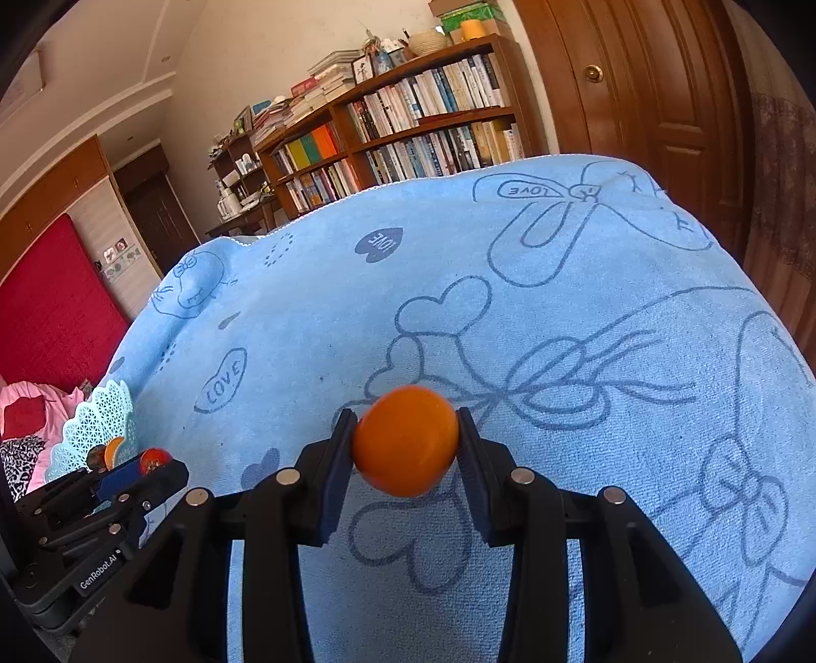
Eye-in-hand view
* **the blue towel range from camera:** 8.1 in
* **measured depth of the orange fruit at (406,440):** 3.9 in
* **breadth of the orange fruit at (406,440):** 1.4 in
